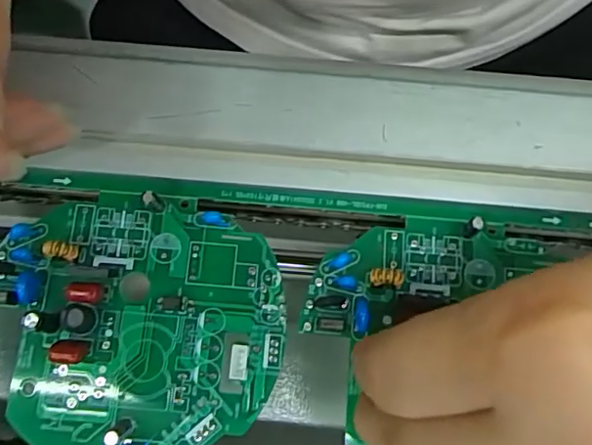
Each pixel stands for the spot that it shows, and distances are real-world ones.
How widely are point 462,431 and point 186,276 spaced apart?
4.13 inches

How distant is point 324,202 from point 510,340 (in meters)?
0.10

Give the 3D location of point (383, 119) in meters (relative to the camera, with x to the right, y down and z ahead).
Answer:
(0.029, -0.035, 0.186)

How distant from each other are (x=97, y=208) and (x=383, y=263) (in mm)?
99

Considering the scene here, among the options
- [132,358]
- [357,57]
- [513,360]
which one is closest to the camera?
[513,360]

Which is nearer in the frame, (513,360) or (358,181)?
(513,360)

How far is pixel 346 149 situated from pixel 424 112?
0.099 feet

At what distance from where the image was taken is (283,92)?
18.7cm

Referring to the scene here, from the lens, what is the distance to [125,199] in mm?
185

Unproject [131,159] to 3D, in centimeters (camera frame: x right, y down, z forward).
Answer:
(-5.4, -2.0, 17.5)

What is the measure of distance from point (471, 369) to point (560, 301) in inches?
0.77

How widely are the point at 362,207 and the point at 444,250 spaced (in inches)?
1.23

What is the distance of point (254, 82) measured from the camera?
0.612 ft

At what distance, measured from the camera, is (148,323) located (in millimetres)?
175

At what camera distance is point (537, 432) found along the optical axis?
88 mm

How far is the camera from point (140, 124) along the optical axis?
0.18 metres

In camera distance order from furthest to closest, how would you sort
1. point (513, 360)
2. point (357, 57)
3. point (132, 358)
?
point (357, 57)
point (132, 358)
point (513, 360)

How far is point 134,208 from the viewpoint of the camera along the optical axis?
185mm

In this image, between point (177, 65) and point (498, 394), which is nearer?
point (498, 394)

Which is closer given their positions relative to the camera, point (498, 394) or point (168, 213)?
point (498, 394)

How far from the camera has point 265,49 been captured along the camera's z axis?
352 mm

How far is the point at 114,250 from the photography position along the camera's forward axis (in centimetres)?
18.0

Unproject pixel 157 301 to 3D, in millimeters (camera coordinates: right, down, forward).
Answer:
(-45, 26, 177)
